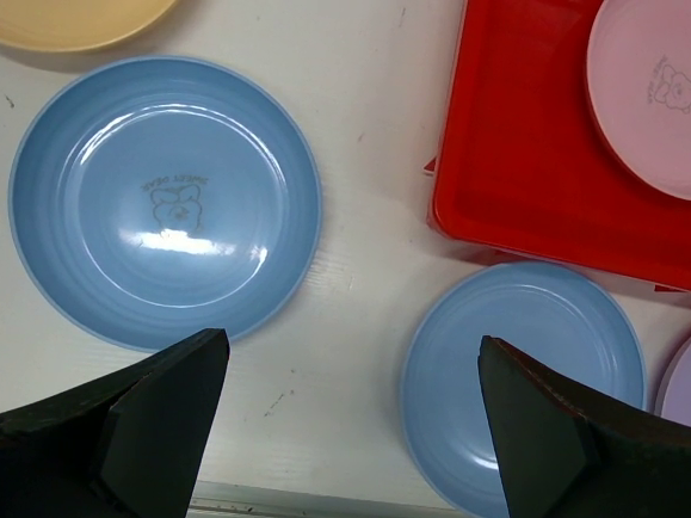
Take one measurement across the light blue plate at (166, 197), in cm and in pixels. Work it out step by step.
Physical span ≈ 19.8 cm
Edge pixels: (12, 223), (318, 179)
Apparent span = √((318 - 12)² + (223 - 179)²) = 309 px
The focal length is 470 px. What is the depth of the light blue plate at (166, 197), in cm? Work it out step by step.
Depth = focal length · physical span / apparent span = 470 · 19.8 / 309 = 30.1 cm
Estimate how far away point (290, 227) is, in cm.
33.8
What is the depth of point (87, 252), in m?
0.32
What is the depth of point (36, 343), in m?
0.32
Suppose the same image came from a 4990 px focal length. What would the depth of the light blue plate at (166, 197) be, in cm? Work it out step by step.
Depth = focal length · physical span / apparent span = 4990 · 19.8 / 309 = 319.7 cm
